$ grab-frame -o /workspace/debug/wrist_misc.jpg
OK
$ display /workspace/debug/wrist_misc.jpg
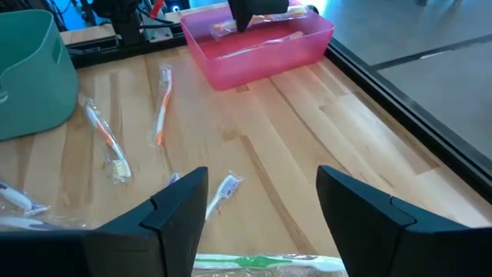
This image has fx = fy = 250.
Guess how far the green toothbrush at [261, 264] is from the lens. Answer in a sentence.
The depth is 25.8 centimetres.

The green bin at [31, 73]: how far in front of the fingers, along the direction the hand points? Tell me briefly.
23.7 centimetres forward.

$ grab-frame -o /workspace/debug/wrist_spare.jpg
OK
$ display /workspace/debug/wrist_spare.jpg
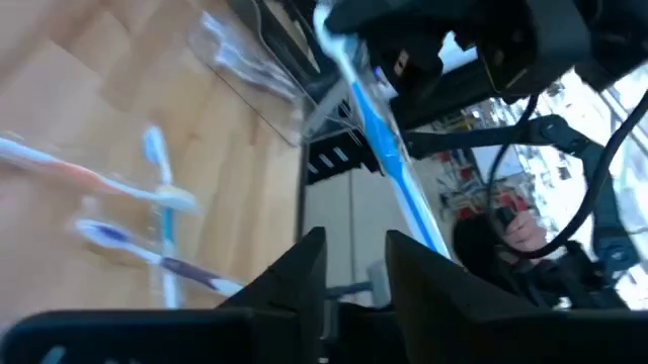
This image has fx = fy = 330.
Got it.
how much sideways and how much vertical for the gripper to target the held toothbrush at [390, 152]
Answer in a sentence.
You'd go 2.4 centimetres to the right and 1.1 centimetres up.

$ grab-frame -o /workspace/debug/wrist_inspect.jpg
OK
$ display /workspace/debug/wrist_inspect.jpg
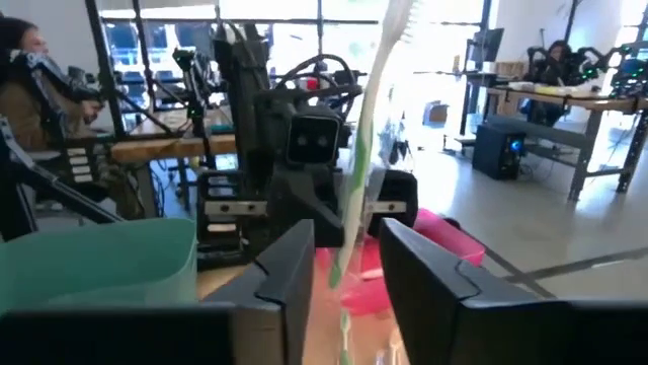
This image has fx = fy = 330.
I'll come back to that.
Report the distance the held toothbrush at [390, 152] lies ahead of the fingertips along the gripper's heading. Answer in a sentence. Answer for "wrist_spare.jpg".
The held toothbrush at [390, 152] is 7.8 centimetres ahead.

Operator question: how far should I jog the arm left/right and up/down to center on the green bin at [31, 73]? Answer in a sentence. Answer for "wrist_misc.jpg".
Translate 29.1 centimetres to the left and 1.9 centimetres up.

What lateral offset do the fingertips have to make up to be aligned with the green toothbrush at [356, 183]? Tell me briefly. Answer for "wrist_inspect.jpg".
0.7 centimetres to the right, more or less.

